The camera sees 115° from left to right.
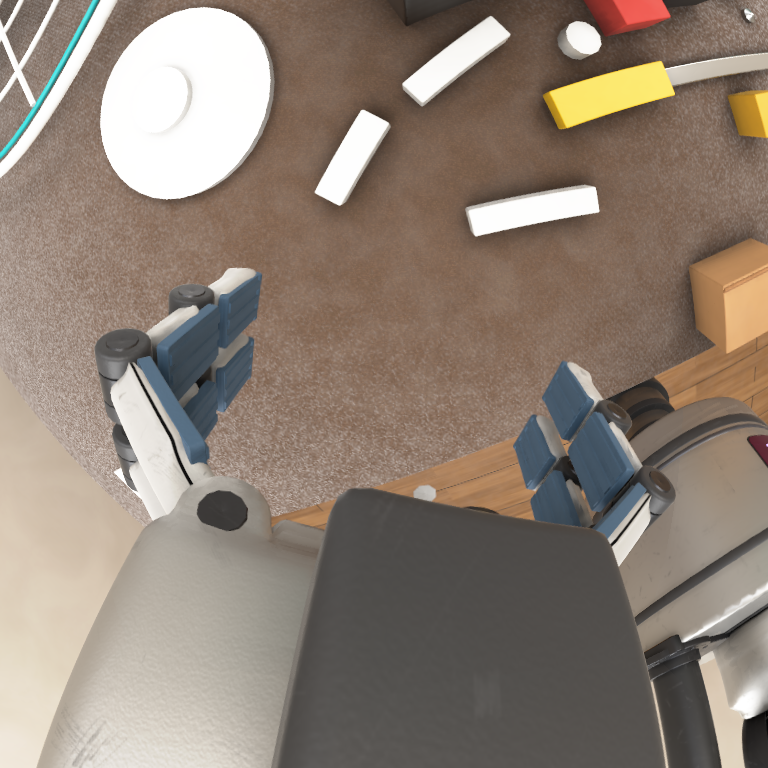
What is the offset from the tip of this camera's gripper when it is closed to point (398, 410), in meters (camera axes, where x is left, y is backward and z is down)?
(-0.011, -0.327, 0.040)

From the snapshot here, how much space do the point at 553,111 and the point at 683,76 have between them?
174 mm

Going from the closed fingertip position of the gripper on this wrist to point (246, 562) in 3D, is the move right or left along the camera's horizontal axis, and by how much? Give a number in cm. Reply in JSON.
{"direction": "left", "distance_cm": 2.5}

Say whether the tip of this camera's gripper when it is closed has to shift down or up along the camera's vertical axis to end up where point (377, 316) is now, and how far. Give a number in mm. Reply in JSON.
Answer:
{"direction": "up", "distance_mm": 67}

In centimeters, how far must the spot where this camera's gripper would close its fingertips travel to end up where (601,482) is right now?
8.5

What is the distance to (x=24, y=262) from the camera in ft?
1.262

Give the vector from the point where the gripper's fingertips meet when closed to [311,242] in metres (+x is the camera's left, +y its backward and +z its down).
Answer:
(0.082, -0.220, -0.139)

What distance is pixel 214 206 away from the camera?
350 millimetres

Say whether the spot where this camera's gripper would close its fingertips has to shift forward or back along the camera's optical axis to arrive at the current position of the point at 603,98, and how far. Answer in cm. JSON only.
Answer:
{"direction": "forward", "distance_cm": 8.8}

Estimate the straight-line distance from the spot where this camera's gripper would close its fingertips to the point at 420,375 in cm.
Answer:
29.9

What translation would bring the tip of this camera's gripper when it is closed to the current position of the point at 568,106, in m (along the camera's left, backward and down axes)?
(-0.157, -0.099, -0.241)

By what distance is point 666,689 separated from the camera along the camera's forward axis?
0.205 metres

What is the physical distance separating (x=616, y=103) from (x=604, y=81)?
2.4 cm

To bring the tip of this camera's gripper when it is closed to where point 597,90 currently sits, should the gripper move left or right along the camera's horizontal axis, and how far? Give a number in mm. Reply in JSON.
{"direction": "right", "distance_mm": 186}

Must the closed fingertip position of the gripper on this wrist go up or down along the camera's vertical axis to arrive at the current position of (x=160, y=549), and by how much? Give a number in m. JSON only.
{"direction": "down", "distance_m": 0.028}

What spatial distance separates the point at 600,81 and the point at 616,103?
0.025 metres

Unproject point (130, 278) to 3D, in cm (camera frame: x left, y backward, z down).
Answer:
(32.3, -39.9, -13.5)

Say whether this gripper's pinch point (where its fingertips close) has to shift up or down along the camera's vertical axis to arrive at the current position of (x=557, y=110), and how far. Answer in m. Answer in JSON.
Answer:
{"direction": "up", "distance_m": 0.237}

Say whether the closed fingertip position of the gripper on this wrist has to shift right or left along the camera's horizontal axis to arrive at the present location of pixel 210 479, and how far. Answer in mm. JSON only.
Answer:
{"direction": "left", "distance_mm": 35}

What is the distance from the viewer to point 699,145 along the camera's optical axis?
25.6 centimetres
